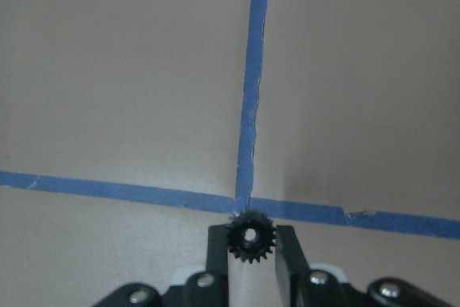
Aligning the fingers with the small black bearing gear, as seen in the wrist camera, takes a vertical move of 0.5 centimetres up.
